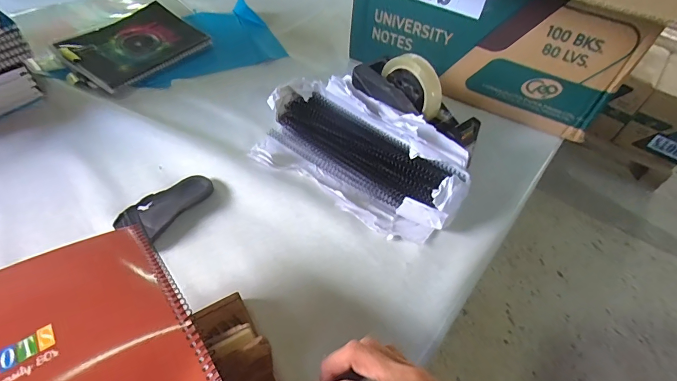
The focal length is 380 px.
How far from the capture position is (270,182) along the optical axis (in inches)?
20.42

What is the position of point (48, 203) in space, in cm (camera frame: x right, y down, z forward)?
(-37.2, 1.7, 48.6)

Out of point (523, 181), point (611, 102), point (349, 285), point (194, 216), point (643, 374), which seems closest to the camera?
point (349, 285)

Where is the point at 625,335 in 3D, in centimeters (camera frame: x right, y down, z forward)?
(96.2, 48.5, 127.1)

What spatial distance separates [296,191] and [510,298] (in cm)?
110.8

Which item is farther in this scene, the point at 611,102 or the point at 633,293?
the point at 611,102

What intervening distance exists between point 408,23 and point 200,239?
1.539 ft

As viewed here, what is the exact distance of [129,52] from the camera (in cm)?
66.1

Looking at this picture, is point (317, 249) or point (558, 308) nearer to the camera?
point (317, 249)

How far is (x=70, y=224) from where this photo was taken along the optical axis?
0.47m

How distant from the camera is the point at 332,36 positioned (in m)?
0.83

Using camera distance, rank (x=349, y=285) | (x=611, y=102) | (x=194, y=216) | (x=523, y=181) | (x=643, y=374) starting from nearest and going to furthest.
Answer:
(x=349, y=285) → (x=194, y=216) → (x=523, y=181) → (x=643, y=374) → (x=611, y=102)

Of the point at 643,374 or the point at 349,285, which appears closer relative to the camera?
the point at 349,285

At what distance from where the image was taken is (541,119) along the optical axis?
61.7cm

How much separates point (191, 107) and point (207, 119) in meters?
0.04

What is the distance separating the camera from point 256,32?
75.2 cm

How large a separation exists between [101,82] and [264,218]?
383 millimetres

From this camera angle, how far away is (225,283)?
0.43m

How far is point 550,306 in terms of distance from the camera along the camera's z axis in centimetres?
132.7

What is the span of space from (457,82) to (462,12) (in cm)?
11.2

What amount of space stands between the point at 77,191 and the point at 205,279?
226 mm

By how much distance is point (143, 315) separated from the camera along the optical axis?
26.8cm

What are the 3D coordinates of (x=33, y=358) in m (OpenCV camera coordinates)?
(-0.198, 0.109, 0.246)
